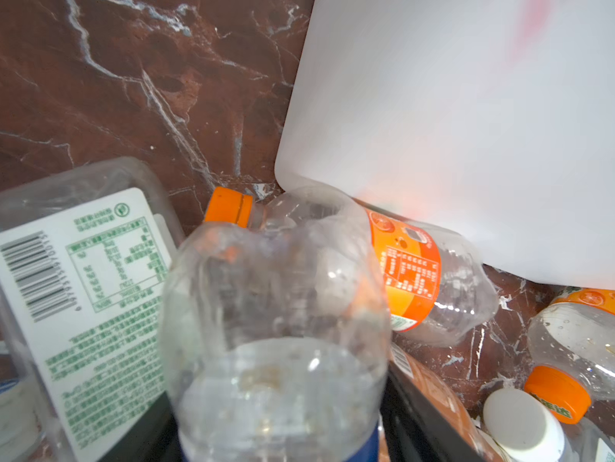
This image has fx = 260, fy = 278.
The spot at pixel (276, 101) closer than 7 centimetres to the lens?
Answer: No.
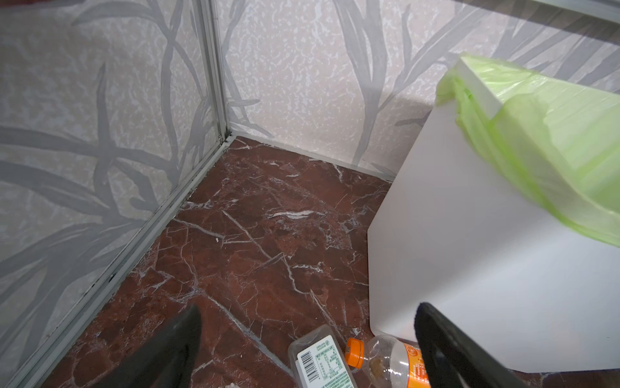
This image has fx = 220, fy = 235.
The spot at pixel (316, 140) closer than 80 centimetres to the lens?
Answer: Yes.
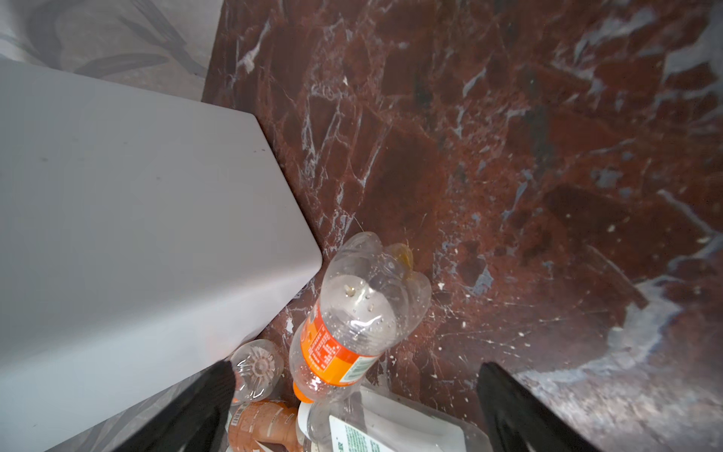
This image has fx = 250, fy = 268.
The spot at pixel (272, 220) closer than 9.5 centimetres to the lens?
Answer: No.
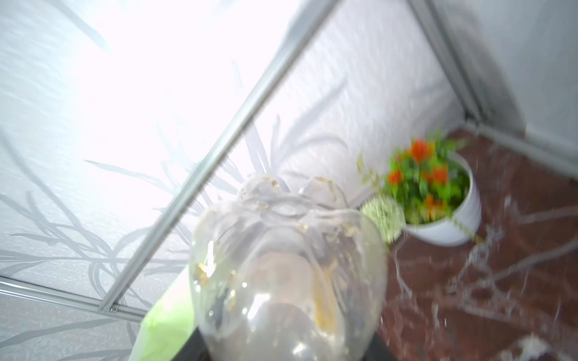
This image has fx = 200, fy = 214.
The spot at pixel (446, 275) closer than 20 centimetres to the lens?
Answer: No.
